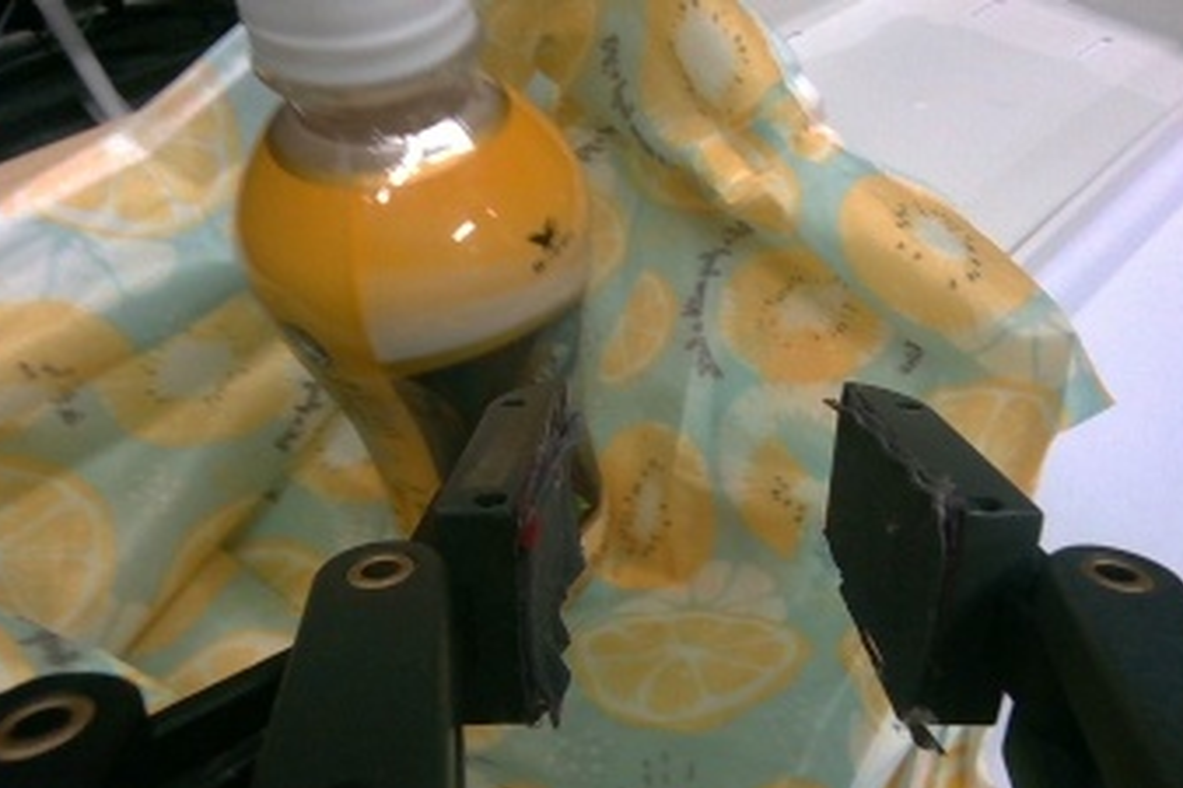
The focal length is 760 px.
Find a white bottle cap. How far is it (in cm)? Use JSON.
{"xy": [327, 43], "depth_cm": 9.6}
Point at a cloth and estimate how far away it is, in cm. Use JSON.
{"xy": [134, 481], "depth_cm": 18.6}
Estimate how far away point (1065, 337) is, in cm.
16.4
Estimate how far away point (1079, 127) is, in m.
0.354
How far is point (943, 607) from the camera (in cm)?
7.6
